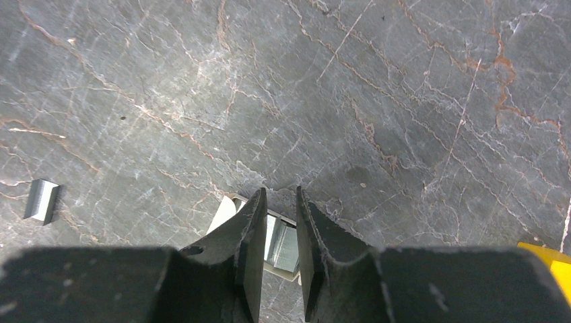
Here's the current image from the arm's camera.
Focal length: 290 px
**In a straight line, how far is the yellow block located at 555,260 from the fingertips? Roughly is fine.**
0.15 meters.

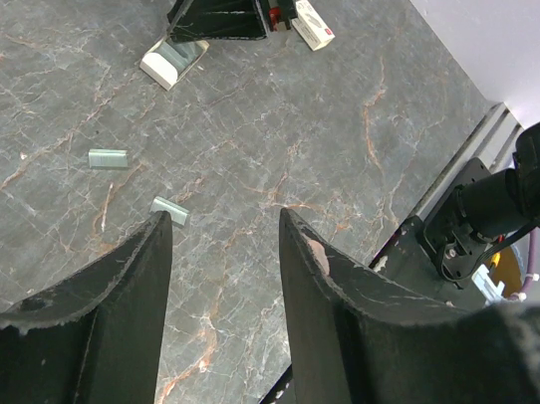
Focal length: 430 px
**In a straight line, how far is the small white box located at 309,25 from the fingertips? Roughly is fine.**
0.37 meters.

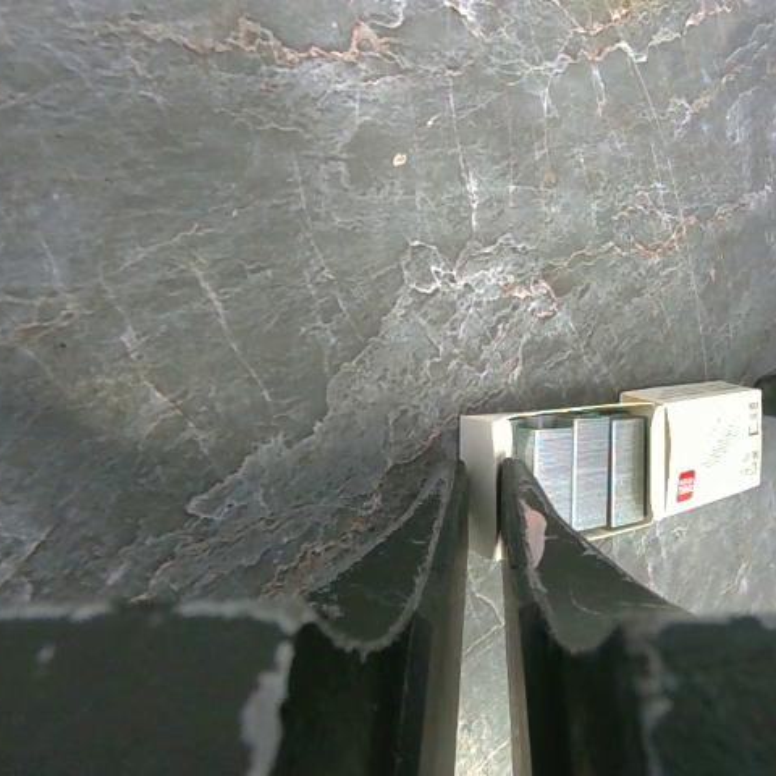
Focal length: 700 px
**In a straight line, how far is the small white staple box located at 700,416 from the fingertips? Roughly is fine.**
0.07 meters.

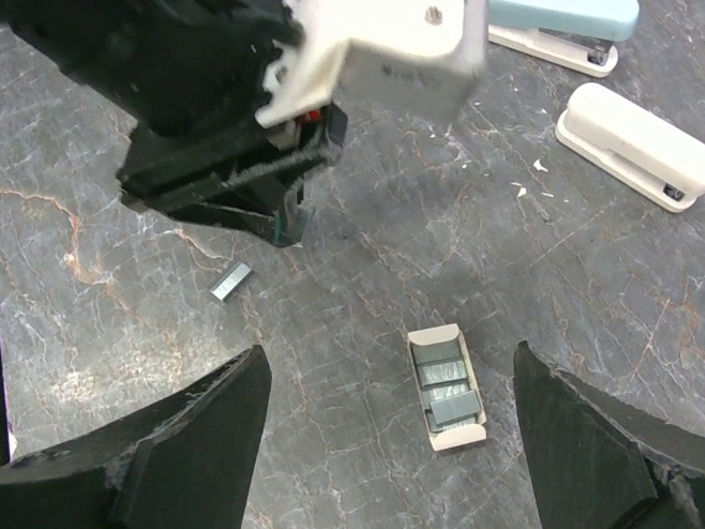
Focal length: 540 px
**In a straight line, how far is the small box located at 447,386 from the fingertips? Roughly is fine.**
0.16 meters.

